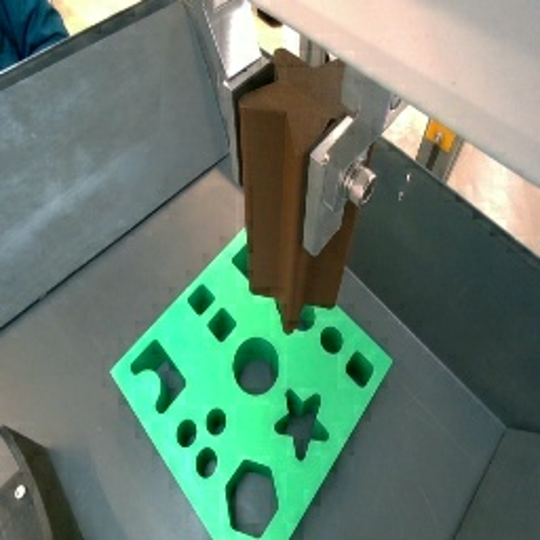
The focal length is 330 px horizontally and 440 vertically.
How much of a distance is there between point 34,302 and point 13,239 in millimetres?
71

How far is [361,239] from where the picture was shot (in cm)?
44.4

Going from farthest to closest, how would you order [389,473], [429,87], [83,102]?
[83,102] > [389,473] > [429,87]

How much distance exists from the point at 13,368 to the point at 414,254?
519mm

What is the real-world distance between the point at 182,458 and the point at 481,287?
34.2 centimetres

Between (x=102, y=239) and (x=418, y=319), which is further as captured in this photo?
(x=102, y=239)

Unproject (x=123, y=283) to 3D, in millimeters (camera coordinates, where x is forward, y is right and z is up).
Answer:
(477, -204, -15)

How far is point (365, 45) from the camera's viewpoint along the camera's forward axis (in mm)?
75

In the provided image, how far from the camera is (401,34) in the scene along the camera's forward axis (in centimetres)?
6.9

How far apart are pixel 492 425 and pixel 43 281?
60.6 cm

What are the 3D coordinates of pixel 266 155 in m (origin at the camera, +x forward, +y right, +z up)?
(0.132, 0.001, 0.035)

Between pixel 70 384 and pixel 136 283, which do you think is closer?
pixel 70 384

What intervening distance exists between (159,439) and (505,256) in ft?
1.230

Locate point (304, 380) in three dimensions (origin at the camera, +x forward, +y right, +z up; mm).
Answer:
(364, 45, -92)

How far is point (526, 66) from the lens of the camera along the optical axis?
57 millimetres

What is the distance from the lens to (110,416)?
0.396 m

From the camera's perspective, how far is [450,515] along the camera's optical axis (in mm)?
348

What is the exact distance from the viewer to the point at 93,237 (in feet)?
1.621

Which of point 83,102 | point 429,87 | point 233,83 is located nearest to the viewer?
point 429,87

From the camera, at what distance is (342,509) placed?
0.352 metres

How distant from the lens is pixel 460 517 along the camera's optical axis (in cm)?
34.8

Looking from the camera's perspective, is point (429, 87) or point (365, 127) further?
point (365, 127)

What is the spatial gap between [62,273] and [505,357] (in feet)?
1.892
